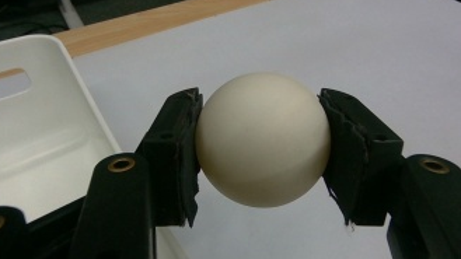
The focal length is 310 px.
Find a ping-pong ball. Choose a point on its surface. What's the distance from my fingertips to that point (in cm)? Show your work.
Where the fingertips would meet: at (257, 124), depth ≈ 11.4 cm
Ping-pong ball: at (269, 170), depth ≈ 8.0 cm
Forward = object depth - fingertip depth = 8.0 - 11.4 = -3.4 cm
Right of the fingertips ≈ 0.0 cm
Down from the fingertips ≈ 1.0 cm
Straight-line distance = √(forward² + right² + down²) = √((-3.4)² + 0.0² + 1.0²) = 3.5 cm
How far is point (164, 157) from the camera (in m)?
0.074
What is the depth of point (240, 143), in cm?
8.1
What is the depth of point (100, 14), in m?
1.639
